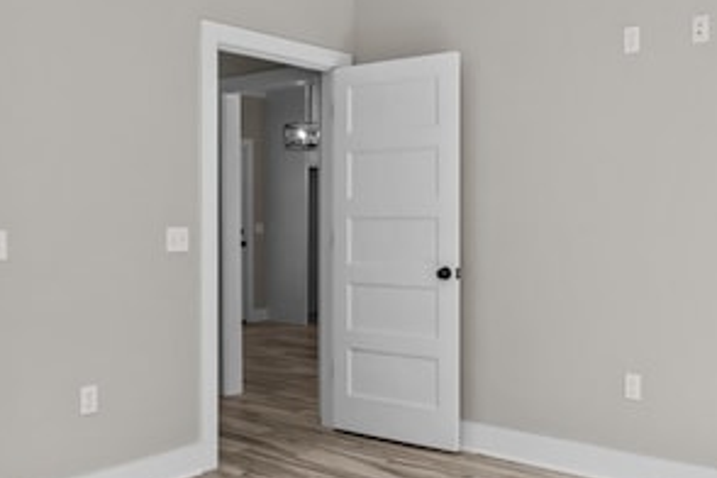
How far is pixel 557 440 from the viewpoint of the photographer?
12.4 feet

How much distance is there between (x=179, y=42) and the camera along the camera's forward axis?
3818 mm

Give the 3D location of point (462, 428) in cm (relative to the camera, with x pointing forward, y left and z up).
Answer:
(416, -57, -101)

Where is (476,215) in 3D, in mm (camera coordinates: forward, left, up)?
(4111, -639, 124)

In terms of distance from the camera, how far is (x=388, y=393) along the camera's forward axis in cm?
431

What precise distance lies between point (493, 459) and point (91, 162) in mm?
2406

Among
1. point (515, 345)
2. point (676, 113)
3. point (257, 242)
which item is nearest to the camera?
point (676, 113)

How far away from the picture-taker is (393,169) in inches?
168

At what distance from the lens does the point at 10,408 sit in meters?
3.28

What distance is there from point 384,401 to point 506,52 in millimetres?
1987

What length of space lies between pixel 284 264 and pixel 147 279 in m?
5.51

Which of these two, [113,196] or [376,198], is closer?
[113,196]

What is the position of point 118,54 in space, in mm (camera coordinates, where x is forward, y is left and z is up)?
(3592, 1044, 815)

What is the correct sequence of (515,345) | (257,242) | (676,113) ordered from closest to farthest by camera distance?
1. (676,113)
2. (515,345)
3. (257,242)

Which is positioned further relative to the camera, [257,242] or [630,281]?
[257,242]

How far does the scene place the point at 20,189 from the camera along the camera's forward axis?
10.8 ft

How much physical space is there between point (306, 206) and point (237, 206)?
296 centimetres

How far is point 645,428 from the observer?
3.48 m

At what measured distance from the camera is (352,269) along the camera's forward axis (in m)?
4.46

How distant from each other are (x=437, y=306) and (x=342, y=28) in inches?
69.4

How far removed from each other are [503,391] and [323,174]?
1.68 metres

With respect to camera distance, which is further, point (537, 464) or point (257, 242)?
point (257, 242)

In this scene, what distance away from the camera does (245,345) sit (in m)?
7.78
